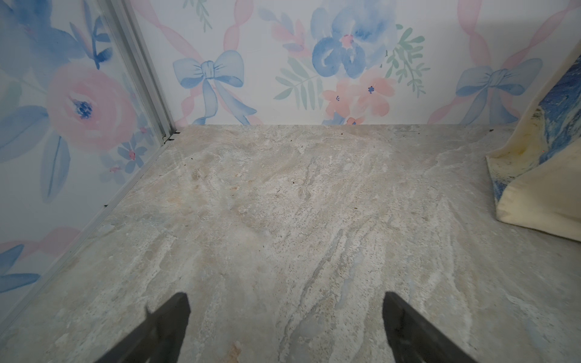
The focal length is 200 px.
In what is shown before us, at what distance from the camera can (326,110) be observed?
1.460 feet

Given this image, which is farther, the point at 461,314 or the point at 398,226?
the point at 398,226

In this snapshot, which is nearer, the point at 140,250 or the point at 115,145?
the point at 140,250

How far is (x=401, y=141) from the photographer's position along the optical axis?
0.375 m

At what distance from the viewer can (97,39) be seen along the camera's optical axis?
0.325m

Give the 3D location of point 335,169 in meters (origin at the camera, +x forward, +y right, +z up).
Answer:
(0.319, 0.076, 0.023)

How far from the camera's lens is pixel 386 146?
0.362m

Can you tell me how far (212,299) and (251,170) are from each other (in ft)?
0.603

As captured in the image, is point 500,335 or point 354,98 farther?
point 354,98

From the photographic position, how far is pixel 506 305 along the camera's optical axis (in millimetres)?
174

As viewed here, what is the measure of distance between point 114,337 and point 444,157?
0.462 metres

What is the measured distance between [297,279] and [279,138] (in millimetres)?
263

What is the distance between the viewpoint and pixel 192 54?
1.279ft

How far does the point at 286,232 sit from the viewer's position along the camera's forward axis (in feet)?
0.774

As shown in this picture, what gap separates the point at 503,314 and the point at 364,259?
112 millimetres

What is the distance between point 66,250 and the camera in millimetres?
279

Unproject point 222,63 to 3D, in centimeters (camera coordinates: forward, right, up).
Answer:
(39.8, -12.6, 22.3)

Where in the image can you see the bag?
(540, 201)
